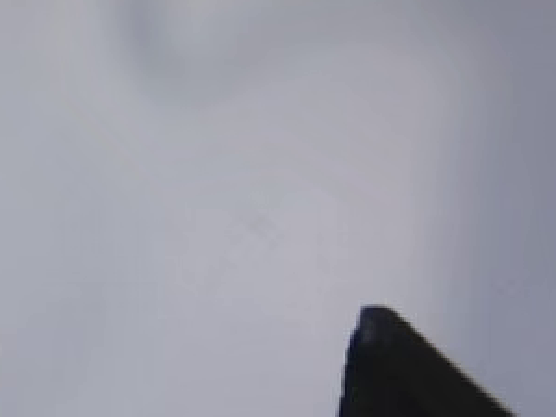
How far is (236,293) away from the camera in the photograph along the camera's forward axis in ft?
1.005

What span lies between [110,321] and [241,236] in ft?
0.184

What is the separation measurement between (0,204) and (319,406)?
5.03 inches

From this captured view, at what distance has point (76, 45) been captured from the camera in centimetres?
28.7

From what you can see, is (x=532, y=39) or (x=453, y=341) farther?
(x=453, y=341)

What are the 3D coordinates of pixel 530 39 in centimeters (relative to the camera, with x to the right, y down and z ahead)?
(7.4, -5.0, 27.7)

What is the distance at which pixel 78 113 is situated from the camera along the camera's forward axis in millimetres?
294

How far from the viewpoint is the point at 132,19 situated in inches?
11.18

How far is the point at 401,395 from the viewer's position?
10.0cm

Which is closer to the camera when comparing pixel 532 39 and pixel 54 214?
pixel 532 39

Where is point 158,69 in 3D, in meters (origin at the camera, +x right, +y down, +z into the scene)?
(-0.038, -0.045, 0.287)

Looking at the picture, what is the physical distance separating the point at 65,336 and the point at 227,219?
2.85 inches

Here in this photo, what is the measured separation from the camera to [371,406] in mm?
110

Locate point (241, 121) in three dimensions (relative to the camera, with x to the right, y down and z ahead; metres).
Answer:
(-0.011, -0.028, 0.290)

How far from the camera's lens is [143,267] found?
0.306 m

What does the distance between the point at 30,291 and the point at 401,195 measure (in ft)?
0.427

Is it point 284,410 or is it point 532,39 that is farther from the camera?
point 284,410

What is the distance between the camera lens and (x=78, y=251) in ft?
1.006

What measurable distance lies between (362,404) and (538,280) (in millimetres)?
197

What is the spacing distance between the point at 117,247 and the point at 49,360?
5.0cm

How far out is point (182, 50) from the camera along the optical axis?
11.24 inches
